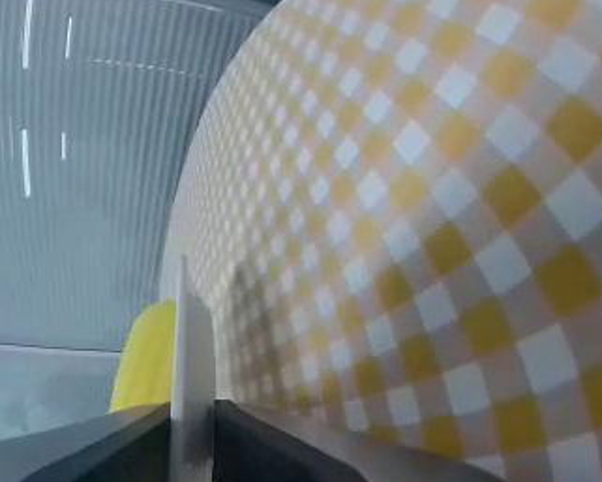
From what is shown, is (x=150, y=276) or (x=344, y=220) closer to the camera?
(x=344, y=220)

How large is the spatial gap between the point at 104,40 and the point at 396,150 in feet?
2.058

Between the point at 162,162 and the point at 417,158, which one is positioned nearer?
the point at 417,158

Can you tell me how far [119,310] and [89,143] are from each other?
1.690 feet

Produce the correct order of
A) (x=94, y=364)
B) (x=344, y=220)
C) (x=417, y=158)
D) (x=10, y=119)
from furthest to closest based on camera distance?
(x=94, y=364) > (x=10, y=119) > (x=344, y=220) > (x=417, y=158)

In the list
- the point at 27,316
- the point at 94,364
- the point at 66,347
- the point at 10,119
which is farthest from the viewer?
the point at 94,364

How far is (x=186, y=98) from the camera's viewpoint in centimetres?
54.7

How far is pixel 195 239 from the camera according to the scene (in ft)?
1.066

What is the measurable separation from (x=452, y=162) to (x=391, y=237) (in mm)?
28

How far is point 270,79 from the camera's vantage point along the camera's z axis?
0.176m

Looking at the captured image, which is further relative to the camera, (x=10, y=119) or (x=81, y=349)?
(x=81, y=349)

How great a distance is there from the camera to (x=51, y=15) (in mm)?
329

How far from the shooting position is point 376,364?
0.293 feet

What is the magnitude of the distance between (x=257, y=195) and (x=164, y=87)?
0.508m

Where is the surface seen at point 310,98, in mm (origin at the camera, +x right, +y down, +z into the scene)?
(8, -69, 137)

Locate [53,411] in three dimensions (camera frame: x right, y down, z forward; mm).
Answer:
(-1065, 800, 818)

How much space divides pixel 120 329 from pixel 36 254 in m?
0.375

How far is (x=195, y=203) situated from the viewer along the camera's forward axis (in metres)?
0.340

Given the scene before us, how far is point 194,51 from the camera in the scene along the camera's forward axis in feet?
1.665

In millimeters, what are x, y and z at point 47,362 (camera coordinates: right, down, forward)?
(-878, 448, 686)

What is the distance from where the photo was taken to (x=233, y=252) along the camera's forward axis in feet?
0.680

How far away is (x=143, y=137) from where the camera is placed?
0.541 m

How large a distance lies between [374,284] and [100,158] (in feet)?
2.129
